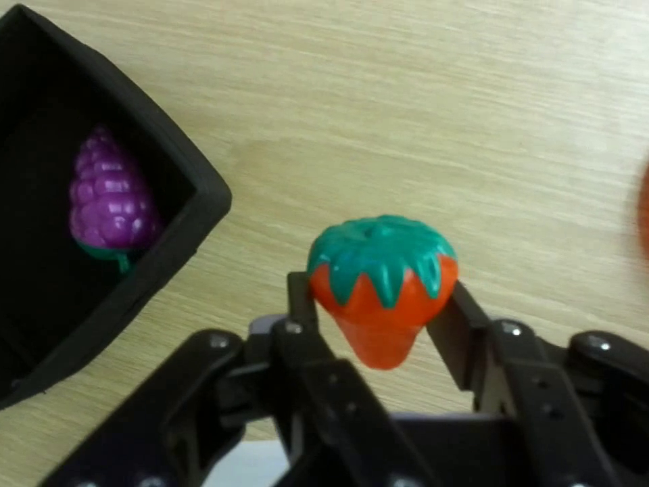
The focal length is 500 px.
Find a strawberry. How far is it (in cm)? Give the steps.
Position in the image: (384, 314)
Opposite edges: (318, 236), (430, 319)
Apparent size = sqrt((430 - 318)^2 + (319 - 236)^2) = 139 px
Physical size: about 4.2 cm
Depth = focal length * physical size / apparent size = 500 * 4.2 / 139 = 15.1 cm
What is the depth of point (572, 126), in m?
0.270
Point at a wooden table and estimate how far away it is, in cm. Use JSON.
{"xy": [427, 101], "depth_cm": 27.9}
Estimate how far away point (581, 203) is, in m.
0.271
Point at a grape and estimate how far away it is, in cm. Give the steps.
Position in the image: (112, 192)
Opposite edges: (69, 189), (150, 189)
Apparent size = 150 - 69 = 81 px
Physical size: about 4.3 cm
Depth = focal length * physical size / apparent size = 500 * 4.3 / 81 = 26.5 cm
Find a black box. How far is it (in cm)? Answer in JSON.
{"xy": [142, 122], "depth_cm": 23.9}
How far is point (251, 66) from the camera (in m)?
0.289
